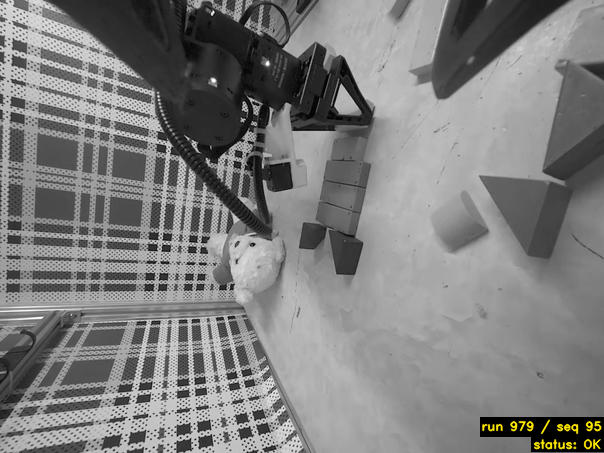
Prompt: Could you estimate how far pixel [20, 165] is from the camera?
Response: 60.4 cm

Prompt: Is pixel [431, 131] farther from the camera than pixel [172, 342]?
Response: no

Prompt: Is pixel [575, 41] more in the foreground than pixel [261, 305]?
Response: yes

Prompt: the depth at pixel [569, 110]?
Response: 13.3 cm

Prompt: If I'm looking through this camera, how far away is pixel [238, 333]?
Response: 74.0 cm

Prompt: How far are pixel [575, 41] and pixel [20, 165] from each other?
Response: 92.6 cm

